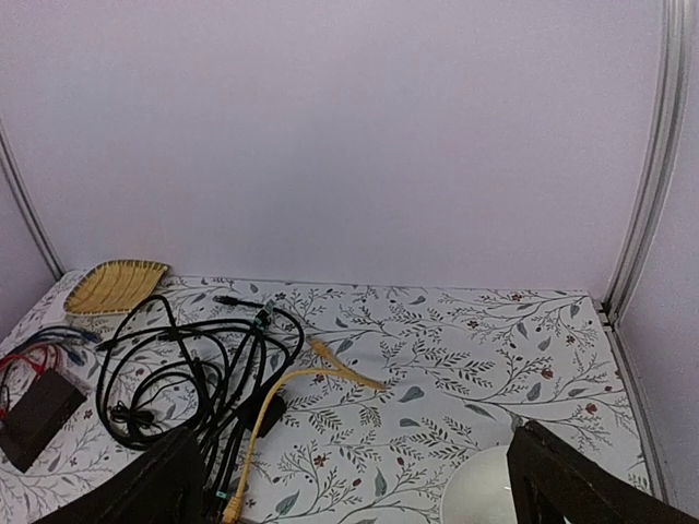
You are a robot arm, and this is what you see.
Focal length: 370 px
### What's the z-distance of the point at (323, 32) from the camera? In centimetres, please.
In this image, the depth of the point at (323, 32) is roughly 38.1 cm.

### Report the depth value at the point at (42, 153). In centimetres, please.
The point at (42, 153) is at a depth of 56.0 cm.

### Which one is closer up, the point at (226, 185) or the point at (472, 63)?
When the point at (226, 185) and the point at (472, 63) are compared by distance to the camera, the closer is the point at (472, 63).

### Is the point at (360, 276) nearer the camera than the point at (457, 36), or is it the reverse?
From the camera's viewpoint, the closer of the point at (360, 276) and the point at (457, 36) is the point at (457, 36).

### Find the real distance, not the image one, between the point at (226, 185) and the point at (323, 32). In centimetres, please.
distance from the point at (226, 185) to the point at (323, 32) is roughly 26.5 cm

